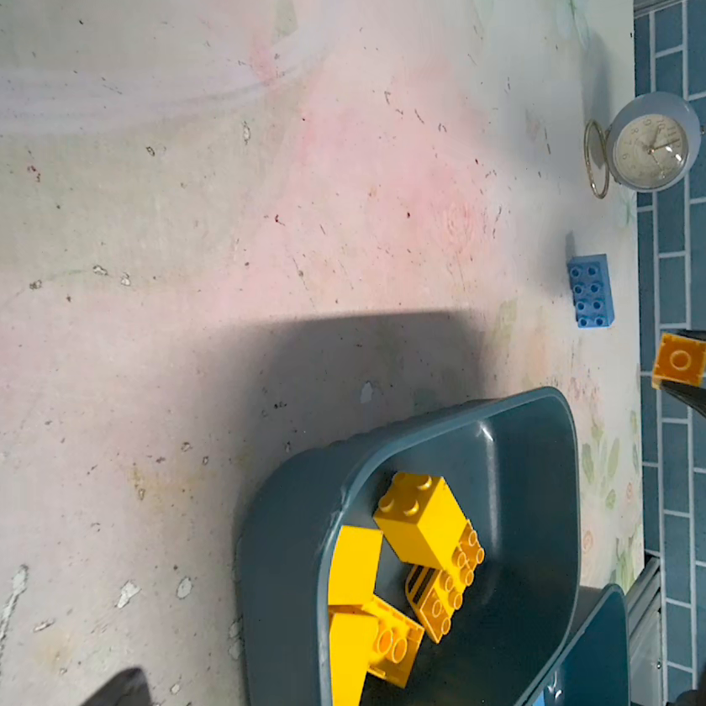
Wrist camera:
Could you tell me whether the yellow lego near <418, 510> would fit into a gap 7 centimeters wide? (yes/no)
yes
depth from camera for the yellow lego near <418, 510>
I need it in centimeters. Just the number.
30.4
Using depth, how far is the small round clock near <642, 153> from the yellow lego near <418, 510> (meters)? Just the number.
0.452
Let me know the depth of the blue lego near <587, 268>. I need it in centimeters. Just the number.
54.1
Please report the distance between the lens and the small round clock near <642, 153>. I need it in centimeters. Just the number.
58.2
